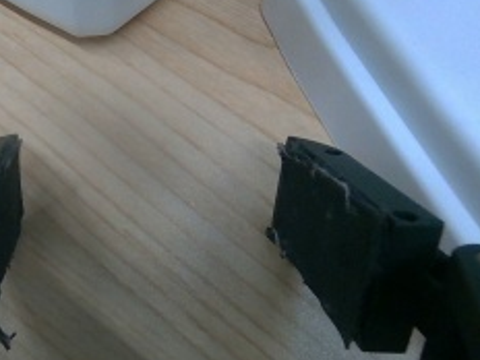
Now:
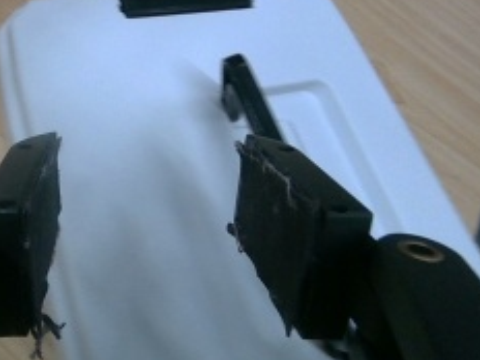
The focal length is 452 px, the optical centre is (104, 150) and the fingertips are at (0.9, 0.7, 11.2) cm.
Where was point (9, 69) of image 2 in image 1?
[319, 1]
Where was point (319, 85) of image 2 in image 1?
out of view
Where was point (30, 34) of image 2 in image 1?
out of view
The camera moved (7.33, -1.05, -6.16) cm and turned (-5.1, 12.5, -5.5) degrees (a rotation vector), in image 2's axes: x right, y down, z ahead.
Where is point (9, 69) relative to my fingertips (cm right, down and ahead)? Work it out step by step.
Match in image 1: (319, 1)
Lens distortion: small
With the camera's turn undone = (319, 1) rotated by (5.1, -12.5, 5.5) degrees = (227, -15)
Disparity in x = 227 - 9 = 218 px
Pixels from centre = 227 - 104 = 123 px
Depth = (focal length * move right - pixels from centre * move ahead) / disparity = (452 * 7.33 - 123 * (-6.16)) / 218 = (3313.16 - (-757.68)) / 218 = 4070.84 / 218 = 18.7 cm
Right of the camera = (x - centre x) * depth / focal length = (9 - 104) * 18.7 / 452 = -3.9 cm
Down from the camera = (y - centre y) * depth / focal length = (69 - 150) * 18.7 / 452 = -3.4 cm
Offset = (right, down, depth) - fingertips = (-3.9, -3.4, 18.7) - (0.9, 0.7, 11.2) = (-4.8, -4.1, 7.5) cm
Between the fingers? no
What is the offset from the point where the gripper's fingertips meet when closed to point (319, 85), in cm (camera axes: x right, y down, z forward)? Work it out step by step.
Match in image 1: out of view, so can't triangulate
Depth by eye: about 21.1 cm
Right of the camera = (x - centre x) * depth / focal length = (319 - 104) * 21.1 / 452 = 10.0 cm
Down from the camera = (y - centre y) * depth / focal length = (85 - 150) * 21.1 / 452 = -3.0 cm
Offset = (right, down, depth) - fingertips = (10.0, -3.0, 21.1) - (0.9, 0.7, 11.2) = (9.1, -3.7, 9.9) cm
Between the fingers? no
